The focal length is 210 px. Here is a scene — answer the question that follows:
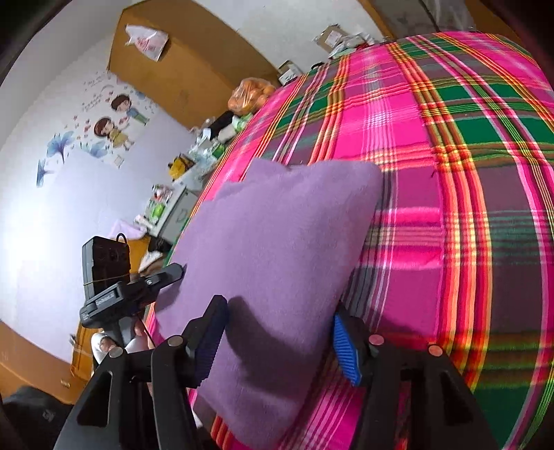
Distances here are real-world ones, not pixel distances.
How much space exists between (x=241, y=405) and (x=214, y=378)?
25 millimetres

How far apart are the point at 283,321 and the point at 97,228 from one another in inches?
71.34

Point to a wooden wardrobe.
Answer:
(179, 69)

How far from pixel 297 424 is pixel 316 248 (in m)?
0.110

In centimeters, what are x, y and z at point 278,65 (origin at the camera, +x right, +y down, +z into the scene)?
(3.5, -149.2, 131.8)

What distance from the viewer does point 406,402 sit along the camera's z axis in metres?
0.066

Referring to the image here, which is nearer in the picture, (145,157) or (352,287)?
(352,287)

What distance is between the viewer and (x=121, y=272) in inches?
8.49

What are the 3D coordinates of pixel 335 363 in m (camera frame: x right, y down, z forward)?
(0.035, 0.068, 0.103)

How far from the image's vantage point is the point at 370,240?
0.429ft

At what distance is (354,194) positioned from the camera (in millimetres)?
123

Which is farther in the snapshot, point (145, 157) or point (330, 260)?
point (145, 157)

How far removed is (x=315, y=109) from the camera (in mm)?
289

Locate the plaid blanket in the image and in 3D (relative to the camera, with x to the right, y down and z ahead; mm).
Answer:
(450, 173), at (123, -49, 105)

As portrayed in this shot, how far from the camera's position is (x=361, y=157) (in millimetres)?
172

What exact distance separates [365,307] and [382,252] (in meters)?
0.036

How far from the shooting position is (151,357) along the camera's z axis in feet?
0.219

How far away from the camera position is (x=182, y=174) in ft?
5.008

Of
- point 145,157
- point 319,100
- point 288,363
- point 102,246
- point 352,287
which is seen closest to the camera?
point 288,363
